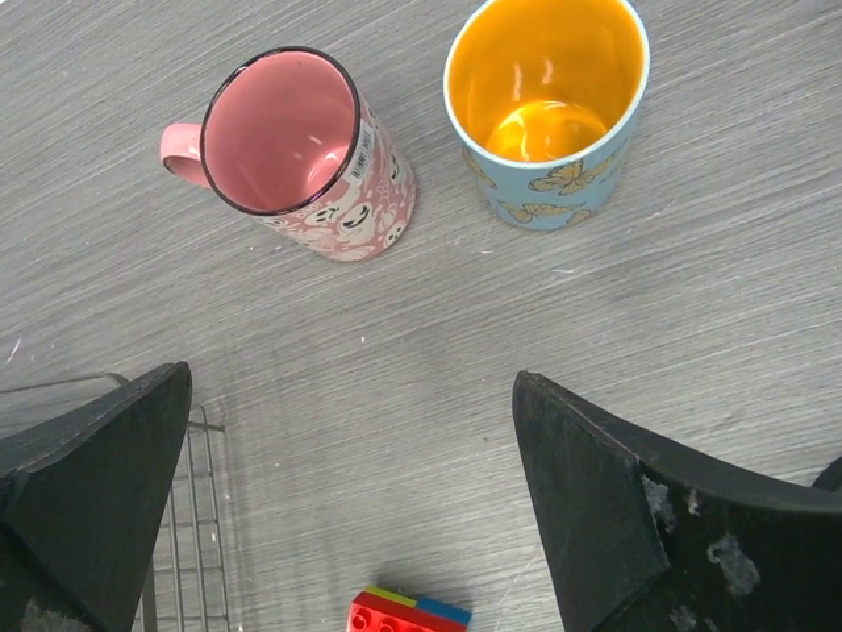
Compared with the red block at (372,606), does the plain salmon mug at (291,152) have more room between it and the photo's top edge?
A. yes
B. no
B
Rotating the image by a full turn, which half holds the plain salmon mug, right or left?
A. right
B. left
B
